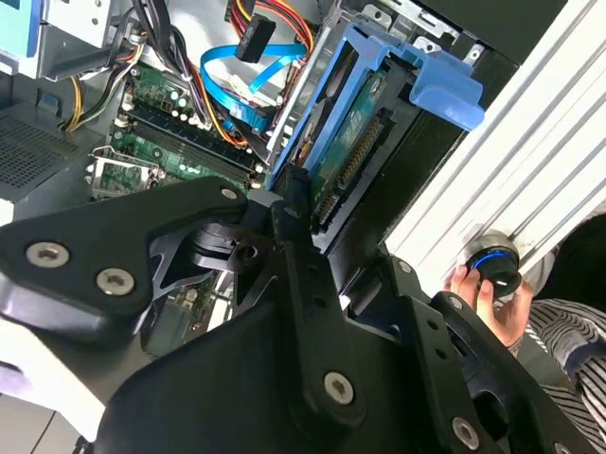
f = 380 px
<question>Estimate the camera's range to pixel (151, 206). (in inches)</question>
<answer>roughly 3.5 in</answer>
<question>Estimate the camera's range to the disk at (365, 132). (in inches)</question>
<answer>roughly 4.5 in</answer>
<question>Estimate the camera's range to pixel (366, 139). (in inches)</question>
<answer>roughly 4.5 in</answer>
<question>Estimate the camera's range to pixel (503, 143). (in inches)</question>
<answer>roughly 16.1 in</answer>
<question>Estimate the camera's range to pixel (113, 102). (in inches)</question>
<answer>roughly 15.2 in</answer>
